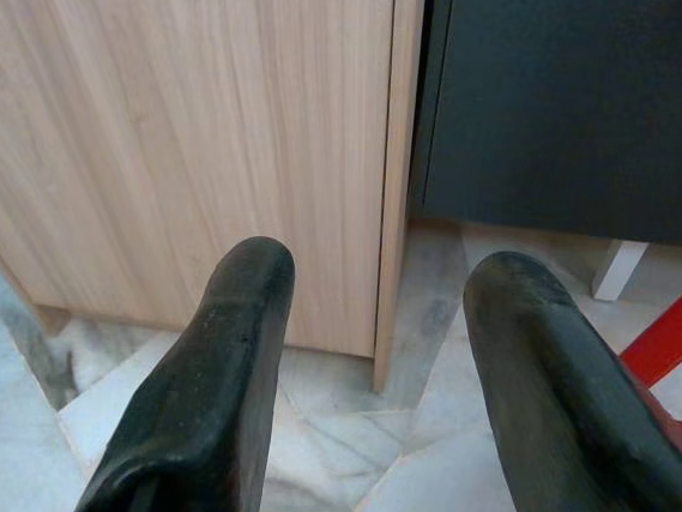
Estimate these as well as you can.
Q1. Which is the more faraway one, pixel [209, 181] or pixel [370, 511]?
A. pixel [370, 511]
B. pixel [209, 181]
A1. A.

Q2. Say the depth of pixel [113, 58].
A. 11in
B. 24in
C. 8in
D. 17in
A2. D.

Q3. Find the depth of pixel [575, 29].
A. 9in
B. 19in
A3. B.

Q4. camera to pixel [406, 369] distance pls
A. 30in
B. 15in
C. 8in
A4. A.

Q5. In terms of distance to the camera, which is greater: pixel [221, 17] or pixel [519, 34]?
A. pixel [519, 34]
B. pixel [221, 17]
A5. A.

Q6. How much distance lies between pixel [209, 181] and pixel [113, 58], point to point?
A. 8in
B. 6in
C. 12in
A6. B.

